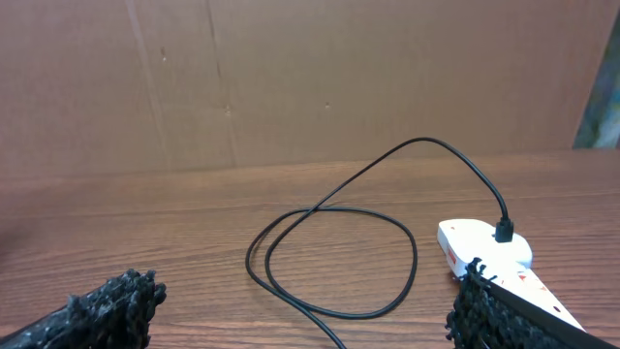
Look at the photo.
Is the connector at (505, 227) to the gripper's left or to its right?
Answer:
right
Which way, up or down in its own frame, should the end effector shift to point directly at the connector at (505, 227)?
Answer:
down
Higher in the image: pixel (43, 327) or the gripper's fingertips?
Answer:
the gripper's fingertips
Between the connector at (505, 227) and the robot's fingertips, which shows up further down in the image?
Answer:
the robot's fingertips
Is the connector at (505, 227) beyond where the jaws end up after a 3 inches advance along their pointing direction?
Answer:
yep
